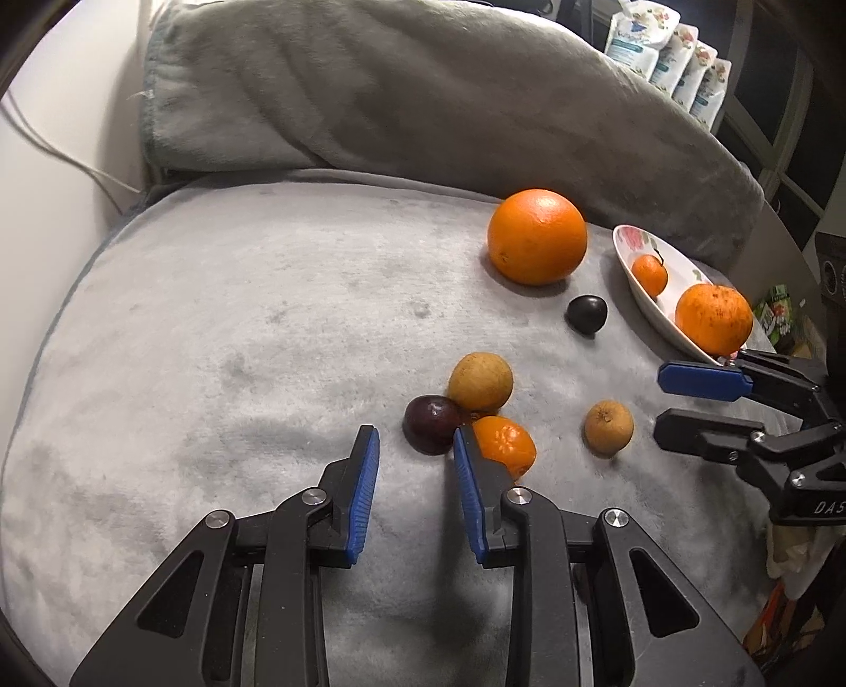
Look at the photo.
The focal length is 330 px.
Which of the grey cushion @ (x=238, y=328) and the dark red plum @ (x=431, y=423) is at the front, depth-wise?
The dark red plum
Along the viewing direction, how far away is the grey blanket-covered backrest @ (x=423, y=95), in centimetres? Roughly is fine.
21 cm
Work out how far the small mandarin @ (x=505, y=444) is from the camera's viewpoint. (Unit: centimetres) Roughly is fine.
12 cm
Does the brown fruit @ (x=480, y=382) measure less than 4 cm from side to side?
Yes
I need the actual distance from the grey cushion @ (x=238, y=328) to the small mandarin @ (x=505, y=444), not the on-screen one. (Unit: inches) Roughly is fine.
5 in
